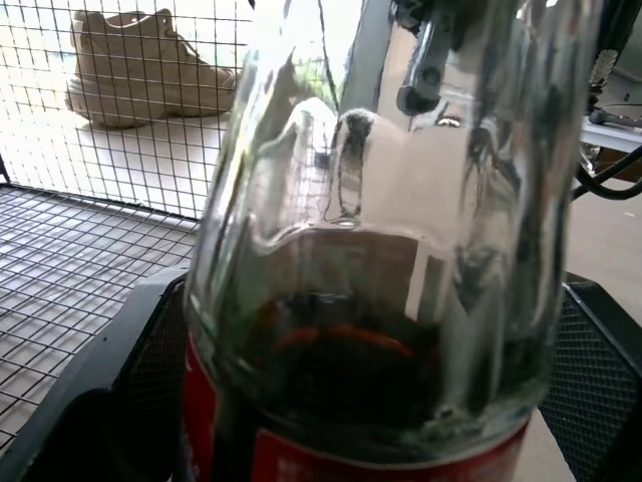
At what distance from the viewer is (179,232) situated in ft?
0.917

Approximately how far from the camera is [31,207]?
290 mm

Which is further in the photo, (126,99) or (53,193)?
(126,99)

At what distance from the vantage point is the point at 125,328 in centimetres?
6.6

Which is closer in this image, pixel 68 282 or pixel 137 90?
pixel 68 282

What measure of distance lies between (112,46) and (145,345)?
47.9cm

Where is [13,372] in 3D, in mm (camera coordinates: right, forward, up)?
(-128, 162, -53)

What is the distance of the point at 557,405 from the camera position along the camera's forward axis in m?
0.068

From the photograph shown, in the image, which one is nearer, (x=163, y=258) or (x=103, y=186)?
(x=163, y=258)

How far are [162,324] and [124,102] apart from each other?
0.481 metres

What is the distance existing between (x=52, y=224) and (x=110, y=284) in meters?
0.091

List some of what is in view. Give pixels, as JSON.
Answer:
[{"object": "glass bottle", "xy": [381, 300]}]

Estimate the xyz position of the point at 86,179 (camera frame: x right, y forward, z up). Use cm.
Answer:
(-20.1, 33.5, 5.5)

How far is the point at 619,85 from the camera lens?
18.2 centimetres

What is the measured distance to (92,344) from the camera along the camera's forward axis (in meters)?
0.073

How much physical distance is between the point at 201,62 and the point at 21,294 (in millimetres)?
420

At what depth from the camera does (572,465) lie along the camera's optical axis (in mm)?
63

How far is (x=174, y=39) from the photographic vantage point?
479mm
